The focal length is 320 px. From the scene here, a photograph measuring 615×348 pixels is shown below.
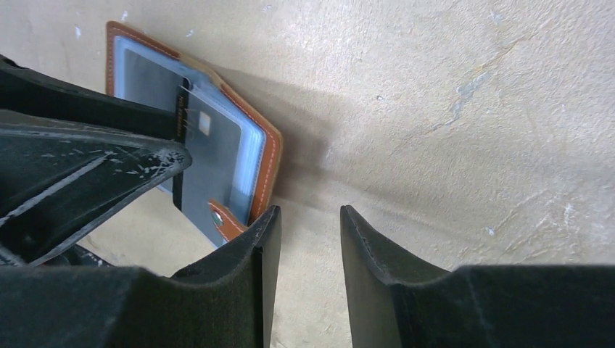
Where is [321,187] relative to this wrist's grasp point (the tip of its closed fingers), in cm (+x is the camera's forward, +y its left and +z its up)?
(2.6, -0.6, 1.1)

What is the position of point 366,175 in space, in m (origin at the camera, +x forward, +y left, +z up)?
(0.161, -0.027, 0.002)

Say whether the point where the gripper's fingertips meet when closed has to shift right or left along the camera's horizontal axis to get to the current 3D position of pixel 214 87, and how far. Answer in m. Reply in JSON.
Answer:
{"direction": "left", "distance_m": 0.051}

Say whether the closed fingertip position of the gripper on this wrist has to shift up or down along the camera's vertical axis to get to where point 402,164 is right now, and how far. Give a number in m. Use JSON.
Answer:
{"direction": "up", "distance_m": 0.022}

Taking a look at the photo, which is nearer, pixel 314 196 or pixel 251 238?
pixel 251 238

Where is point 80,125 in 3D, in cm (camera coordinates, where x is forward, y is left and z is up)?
(13.0, 9.7, 2.2)

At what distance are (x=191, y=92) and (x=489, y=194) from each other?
0.509 ft

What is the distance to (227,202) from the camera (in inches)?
6.66

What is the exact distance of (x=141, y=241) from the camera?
0.283 metres

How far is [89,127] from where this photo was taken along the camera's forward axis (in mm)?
131

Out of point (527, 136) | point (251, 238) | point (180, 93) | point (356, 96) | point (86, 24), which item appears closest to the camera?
point (251, 238)

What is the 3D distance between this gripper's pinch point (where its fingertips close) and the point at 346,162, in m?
0.034

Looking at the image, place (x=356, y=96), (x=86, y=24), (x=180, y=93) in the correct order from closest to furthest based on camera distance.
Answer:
(x=356, y=96)
(x=180, y=93)
(x=86, y=24)

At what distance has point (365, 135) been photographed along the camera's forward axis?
0.504ft

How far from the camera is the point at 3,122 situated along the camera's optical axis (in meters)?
0.112

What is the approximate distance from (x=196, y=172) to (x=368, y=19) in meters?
0.121

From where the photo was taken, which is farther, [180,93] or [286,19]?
[180,93]

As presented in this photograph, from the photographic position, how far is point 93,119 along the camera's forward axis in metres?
0.164

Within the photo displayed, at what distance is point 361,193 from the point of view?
0.166m

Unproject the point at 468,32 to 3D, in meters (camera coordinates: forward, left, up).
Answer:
(0.121, -0.060, 0.057)

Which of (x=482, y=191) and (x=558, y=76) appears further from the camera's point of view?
(x=482, y=191)

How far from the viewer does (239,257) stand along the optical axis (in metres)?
0.084

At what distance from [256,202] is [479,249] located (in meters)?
0.110

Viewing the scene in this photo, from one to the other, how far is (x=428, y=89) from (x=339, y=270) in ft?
0.376

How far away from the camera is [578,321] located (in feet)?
0.100

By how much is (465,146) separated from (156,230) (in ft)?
0.805

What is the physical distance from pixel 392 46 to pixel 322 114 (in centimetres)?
4.6
